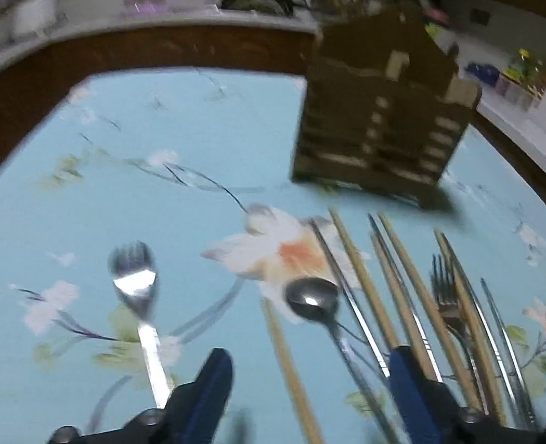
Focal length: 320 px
<question>Locate a wooden utensil holder with one point.</question>
<answer>[384, 112]</answer>
<question>How far away does the spoon sit from the point where this was shot?</question>
<answer>19.7 cm</answer>
<question>At what distance from the camera does the wooden chopstick located at [301, 409] appear?</question>
<answer>14.5 cm</answer>
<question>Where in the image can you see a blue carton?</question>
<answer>blue carton not found</answer>
<question>Point to a lone fork, then give the depth in cm.</question>
<answer>[137, 290], 19.6 cm</answer>
